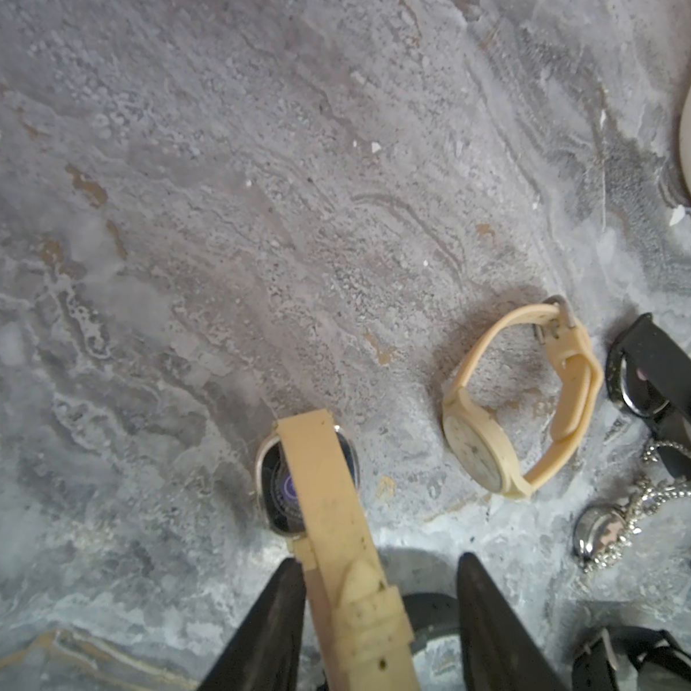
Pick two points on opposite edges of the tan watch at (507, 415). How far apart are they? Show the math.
True size ≈ 6.4 cm
Endpoints: (460, 462), (588, 335)
Size in the image = √((588 − 460)² + (462 − 335)²) = 180 px
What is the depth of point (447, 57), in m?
0.144
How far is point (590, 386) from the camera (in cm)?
14.1
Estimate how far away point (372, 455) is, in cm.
14.0
